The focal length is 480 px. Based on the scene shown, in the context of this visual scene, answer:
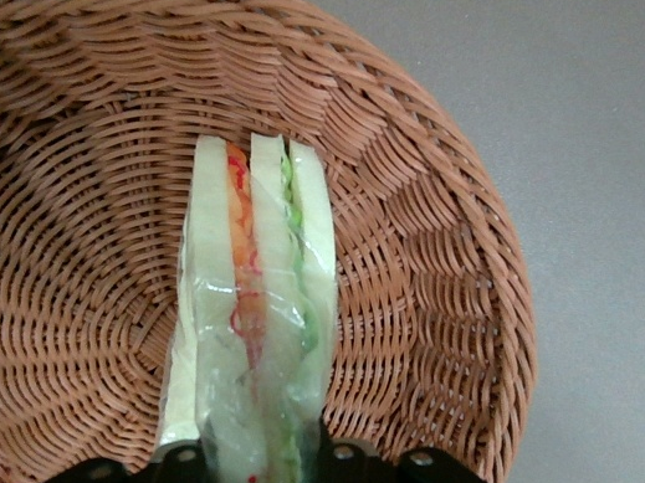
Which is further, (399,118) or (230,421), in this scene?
(399,118)

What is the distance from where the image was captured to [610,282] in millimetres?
237

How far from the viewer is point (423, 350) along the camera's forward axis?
0.224 metres

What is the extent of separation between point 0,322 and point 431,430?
0.197 m

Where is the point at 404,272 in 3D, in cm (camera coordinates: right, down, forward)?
(3.8, 1.4, 22.0)

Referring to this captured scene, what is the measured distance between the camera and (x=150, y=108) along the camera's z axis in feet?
0.647

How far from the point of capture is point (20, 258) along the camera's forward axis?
0.209 m

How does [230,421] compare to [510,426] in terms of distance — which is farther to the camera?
[510,426]

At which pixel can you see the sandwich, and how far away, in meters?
(257,294), 0.147 meters

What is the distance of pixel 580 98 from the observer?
21.5 cm

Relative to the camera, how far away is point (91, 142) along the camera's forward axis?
0.199 m

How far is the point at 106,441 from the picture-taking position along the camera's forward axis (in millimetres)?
229

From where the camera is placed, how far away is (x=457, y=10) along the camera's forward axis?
0.204 meters

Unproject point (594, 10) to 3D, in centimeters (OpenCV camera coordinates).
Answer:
(12.1, -10.3, 20.7)

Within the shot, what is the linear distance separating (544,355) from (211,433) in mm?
184

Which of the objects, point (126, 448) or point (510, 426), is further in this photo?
point (126, 448)

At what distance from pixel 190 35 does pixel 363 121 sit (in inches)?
2.63

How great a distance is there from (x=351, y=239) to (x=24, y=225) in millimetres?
138
